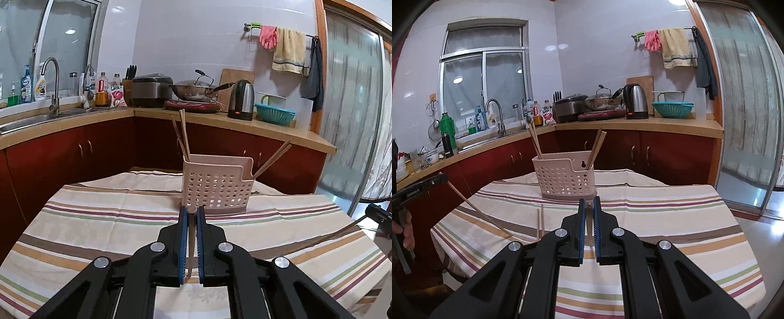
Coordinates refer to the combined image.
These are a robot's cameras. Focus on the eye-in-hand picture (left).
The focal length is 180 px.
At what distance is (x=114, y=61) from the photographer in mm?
1378

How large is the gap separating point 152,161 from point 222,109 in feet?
2.07

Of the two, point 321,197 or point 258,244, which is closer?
point 258,244

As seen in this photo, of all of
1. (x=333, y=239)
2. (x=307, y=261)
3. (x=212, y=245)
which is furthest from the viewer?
(x=333, y=239)

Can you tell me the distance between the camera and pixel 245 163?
19.07 inches

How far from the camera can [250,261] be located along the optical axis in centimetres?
6.2

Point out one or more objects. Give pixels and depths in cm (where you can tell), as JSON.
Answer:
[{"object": "pink perforated utensil holder", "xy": [217, 185], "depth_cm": 42.7}, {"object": "red-cabinet counter", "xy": [61, 160], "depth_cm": 62.7}, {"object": "striped tablecloth", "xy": [90, 227], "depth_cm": 34.9}, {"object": "chopstick", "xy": [191, 242]}]

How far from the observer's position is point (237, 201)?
460 millimetres

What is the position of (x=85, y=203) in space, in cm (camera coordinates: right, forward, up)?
(-31.5, 42.9, -12.2)

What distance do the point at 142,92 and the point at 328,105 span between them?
1563 mm

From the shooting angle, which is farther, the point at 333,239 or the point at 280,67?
the point at 280,67

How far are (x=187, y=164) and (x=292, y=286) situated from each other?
0.36 m

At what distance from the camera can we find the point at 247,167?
1.581 feet

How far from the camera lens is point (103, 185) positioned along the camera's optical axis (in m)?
0.56

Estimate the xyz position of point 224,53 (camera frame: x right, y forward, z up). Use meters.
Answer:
(0.235, 1.266, 0.859)

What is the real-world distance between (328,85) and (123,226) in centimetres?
179.1

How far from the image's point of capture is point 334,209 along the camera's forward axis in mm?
516

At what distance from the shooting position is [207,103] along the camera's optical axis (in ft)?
3.59
